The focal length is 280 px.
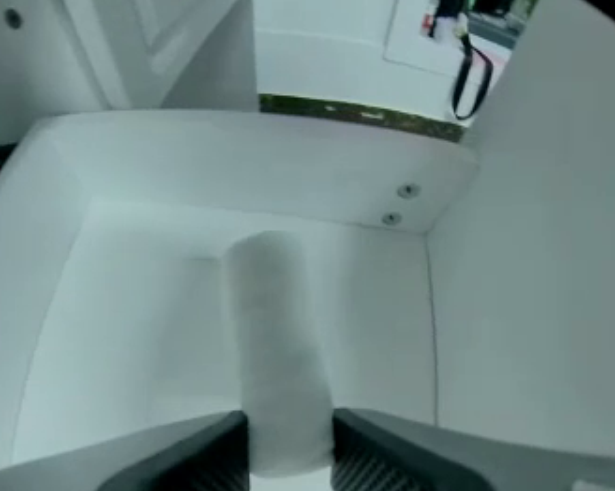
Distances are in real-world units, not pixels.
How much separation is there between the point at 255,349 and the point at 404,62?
44.14 inches

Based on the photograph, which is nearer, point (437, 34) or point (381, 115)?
point (437, 34)

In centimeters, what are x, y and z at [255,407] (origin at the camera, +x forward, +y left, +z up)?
(9.9, 1.9, -6.3)

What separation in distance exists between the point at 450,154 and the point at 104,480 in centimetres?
23.5

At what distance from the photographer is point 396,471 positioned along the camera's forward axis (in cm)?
6.6

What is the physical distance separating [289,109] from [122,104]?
3.471ft

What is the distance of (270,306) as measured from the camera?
0.350 ft

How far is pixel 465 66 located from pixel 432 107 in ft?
0.67

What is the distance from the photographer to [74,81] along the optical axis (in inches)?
5.24

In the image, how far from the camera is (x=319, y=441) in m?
0.10

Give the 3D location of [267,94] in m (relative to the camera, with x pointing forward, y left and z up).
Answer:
(1.039, 0.149, 0.594)

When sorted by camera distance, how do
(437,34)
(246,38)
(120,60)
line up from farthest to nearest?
(437,34) → (246,38) → (120,60)

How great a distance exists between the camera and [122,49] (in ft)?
0.48

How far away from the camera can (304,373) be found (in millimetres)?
104

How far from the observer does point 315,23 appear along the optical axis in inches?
30.79

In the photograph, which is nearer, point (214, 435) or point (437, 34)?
point (214, 435)

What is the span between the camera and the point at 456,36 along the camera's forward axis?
33.41 inches

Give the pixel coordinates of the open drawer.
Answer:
(104,182)
